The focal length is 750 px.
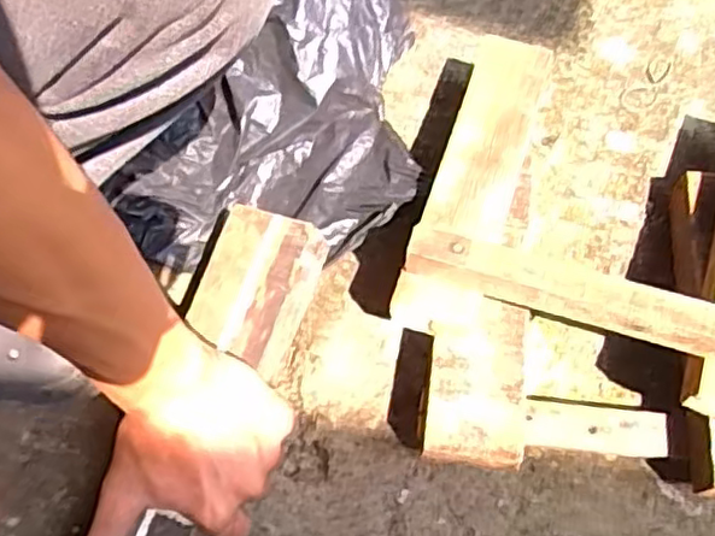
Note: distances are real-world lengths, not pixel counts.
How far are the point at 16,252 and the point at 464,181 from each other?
0.992ft

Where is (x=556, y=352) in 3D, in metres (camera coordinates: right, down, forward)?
(0.143, 0.061, 0.534)

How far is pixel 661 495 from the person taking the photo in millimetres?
505

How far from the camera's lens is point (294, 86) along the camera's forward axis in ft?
1.841

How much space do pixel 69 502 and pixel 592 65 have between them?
51.0cm

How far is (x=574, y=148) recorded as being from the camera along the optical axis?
578 millimetres

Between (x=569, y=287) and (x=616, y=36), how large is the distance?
0.276m

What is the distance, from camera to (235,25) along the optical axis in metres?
0.284

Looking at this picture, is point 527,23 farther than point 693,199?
Yes

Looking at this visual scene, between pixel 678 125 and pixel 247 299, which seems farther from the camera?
pixel 678 125

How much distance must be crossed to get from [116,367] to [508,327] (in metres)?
0.250

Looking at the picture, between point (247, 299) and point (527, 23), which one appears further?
point (527, 23)

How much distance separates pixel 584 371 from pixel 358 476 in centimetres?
17.5

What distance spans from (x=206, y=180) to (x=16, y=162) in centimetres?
35.7

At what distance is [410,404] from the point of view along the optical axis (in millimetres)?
536

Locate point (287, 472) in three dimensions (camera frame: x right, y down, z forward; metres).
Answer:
(-0.048, 0.143, 0.532)

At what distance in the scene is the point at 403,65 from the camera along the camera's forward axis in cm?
59.5

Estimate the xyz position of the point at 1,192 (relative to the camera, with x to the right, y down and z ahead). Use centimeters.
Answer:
(-11.3, -2.4, 24.5)

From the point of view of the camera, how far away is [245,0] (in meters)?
0.269

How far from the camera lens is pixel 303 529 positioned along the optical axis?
0.511m

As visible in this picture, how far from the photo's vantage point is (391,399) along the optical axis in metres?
0.547
